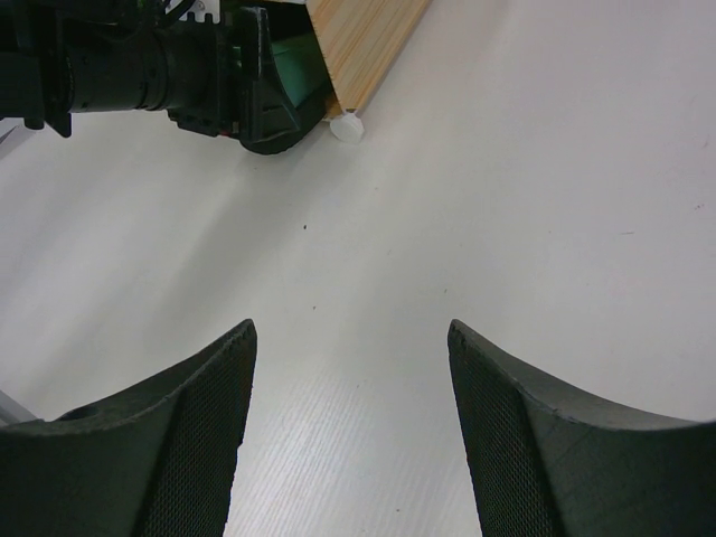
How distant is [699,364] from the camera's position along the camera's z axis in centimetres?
32.1

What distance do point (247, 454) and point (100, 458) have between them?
1.089 feet

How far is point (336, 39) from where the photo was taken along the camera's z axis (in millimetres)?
384

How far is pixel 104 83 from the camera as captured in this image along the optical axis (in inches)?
10.84

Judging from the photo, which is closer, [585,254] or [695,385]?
[695,385]

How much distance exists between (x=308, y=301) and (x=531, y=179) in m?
0.240

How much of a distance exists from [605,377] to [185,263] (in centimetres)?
39.8

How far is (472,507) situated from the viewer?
312 millimetres

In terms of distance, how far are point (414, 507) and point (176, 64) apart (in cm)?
36.4

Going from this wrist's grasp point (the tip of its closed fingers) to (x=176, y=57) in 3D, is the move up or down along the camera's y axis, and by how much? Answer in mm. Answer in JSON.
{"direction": "up", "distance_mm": 171}

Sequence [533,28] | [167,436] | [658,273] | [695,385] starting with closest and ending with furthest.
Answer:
[167,436]
[695,385]
[658,273]
[533,28]

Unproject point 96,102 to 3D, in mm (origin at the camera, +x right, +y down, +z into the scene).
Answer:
(-167, -108, 280)

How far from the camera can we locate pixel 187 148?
0.525 meters

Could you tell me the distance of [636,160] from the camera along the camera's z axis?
1.308 feet

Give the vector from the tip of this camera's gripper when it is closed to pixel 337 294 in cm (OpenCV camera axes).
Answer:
(-1.5, 0.2, 25.5)

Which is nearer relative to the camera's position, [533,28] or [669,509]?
[669,509]

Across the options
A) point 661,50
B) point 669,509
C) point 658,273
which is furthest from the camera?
point 661,50

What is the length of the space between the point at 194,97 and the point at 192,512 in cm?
31.9

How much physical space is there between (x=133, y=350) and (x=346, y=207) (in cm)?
25.1

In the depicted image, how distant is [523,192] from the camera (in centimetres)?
40.9

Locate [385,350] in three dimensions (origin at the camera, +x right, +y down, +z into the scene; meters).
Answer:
(0.025, 0.069, 0.373)

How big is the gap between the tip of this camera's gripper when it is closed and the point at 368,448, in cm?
22.9

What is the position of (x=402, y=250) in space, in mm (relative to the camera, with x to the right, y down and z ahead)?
(43, -18, 410)

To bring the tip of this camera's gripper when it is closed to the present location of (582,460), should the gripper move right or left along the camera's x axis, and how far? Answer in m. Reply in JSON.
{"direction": "right", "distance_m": 0.033}

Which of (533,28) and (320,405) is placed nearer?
(320,405)

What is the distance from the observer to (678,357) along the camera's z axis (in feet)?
1.066

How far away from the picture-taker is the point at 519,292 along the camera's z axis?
1.215 ft
